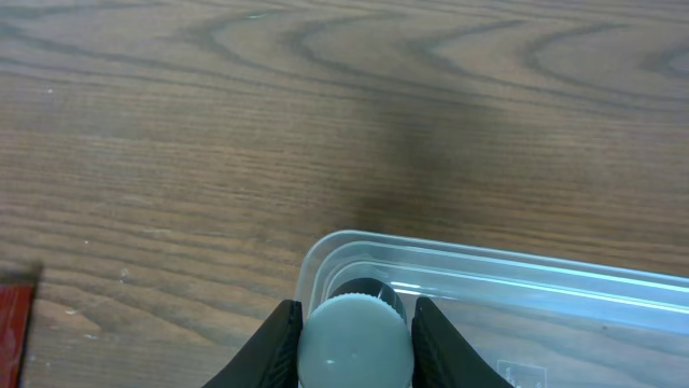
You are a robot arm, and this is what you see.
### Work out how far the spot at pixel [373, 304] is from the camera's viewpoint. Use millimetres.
Roughly 80 millimeters from the viewpoint.

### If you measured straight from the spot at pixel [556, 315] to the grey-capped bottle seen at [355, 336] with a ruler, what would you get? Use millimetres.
I get 205 millimeters.

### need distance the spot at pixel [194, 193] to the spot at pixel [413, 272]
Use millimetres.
Looks like 170 millimeters.

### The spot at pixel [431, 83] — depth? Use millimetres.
292 millimeters or so.

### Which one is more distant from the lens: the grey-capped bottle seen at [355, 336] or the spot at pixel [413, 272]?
The spot at pixel [413, 272], I'd say.

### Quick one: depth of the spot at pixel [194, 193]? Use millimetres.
Depth: 261 millimeters.

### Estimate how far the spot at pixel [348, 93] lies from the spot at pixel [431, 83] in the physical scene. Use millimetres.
About 70 millimeters apart.

